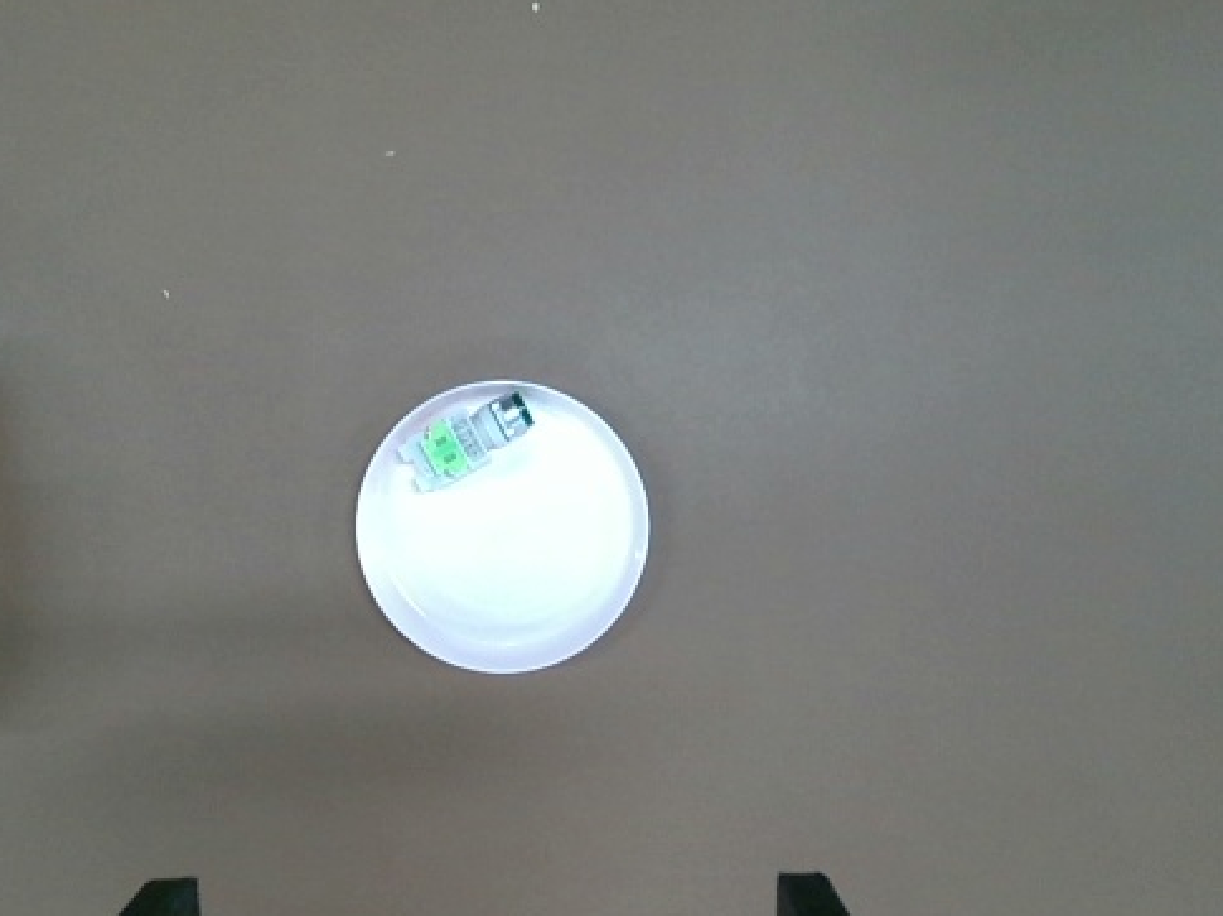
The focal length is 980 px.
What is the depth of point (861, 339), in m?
0.624
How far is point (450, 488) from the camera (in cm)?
62.4
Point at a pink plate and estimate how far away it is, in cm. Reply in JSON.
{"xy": [561, 586], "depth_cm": 63.0}
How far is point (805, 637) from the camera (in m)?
0.640
